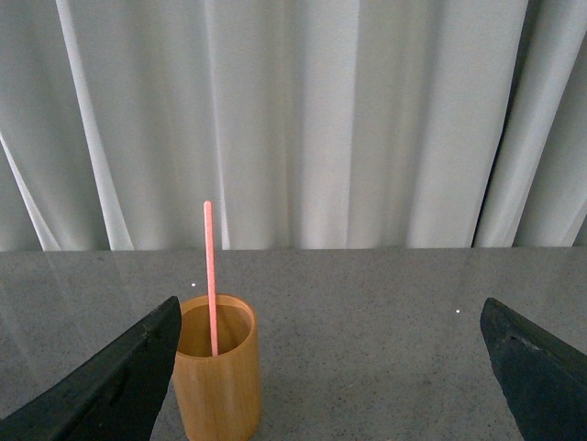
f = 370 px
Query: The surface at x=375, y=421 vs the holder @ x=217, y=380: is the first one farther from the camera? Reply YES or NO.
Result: YES
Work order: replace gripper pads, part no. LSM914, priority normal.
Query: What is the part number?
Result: LSM914
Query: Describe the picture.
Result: A brown cup-like container with a thin pink stick standing in it sits on a dark grey surface in front of pale curtains, with dark gripper fingers at the sides.
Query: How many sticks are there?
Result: There is one stick.
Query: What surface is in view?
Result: It is a dark grey, slightly speckled flat surface.
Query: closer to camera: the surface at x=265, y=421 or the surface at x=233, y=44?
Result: the surface at x=265, y=421
